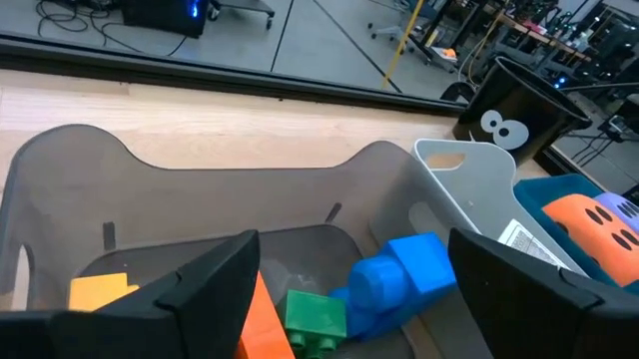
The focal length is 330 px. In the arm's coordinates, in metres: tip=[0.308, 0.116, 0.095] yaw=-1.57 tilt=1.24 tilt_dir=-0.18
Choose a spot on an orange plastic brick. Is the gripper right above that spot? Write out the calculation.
Orange plastic brick: pixel (262, 324)
Where the gripper would land: (276, 323)
Offset right in the image ≈ -0.006 m
Offset up in the image ≈ -0.001 m
Image right, in the arm's axes = (cos(yaw), sin(yaw)) = (cos(-1.57), sin(-1.57)) = (0.001, -1.000)
Image up, in the arm's axes = (-sin(yaw), cos(yaw)) = (1.000, 0.001)
Move = offset right · image right + offset up · image up = -0.006 · (0.001, -1.000) + (-0.001) · (1.000, 0.001) = (-0.001, 0.006) m
Target = tip + move = (0.308, 0.116) + (-0.001, 0.006) = (0.307, 0.122) m
Length of the move = √((-0.001)² + 0.006²) = 0.006 m
Lined up (within 0.02 m)? 0.006 < 0.02, so yes
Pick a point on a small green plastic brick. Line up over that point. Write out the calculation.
Small green plastic brick: pixel (315, 319)
Where the gripper would land: (276, 323)
Offset right in the image ≈ 0.022 m
Offset up in the image ≈ 0.009 m
Image right, in the arm's axes = (cos(yaw), sin(yaw)) = (cos(-1.57), sin(-1.57)) = (0.001, -1.000)
Image up, in the arm's axes = (-sin(yaw), cos(yaw)) = (1.000, 0.001)
Move = offset right · image right + offset up · image up = 0.022 · (0.001, -1.000) + 0.009 · (1.000, 0.001) = (0.009, -0.022) m
Target = tip + move = (0.308, 0.116) + (0.009, -0.022) = (0.317, 0.094) m
Length of the move = √(0.009² + (-0.022)²) = 0.024 m
Already lined up (within 0.02 m)? 0.024 ≥ 0.02, so no
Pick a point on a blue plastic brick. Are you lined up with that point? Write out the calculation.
Blue plastic brick: pixel (400, 279)
Where the gripper would land: (276, 323)
Offset right in the image ≈ 0.055 m
Offset up in the image ≈ 0.023 m
Image right, in the arm's axes = (cos(yaw), sin(yaw)) = (cos(-1.57), sin(-1.57)) = (0.001, -1.000)
Image up, in the arm's axes = (-sin(yaw), cos(yaw)) = (1.000, 0.001)
Move = offset right · image right + offset up · image up = 0.055 · (0.001, -1.000) + 0.023 · (1.000, 0.001) = (0.023, -0.055) m
Target = tip + move = (0.308, 0.116) + (0.023, -0.055) = (0.331, 0.061) m
Length of the move = √(0.023² + (-0.055)²) = 0.060 m
Lined up (within 0.02 m)? 0.060 ≥ 0.02, so no
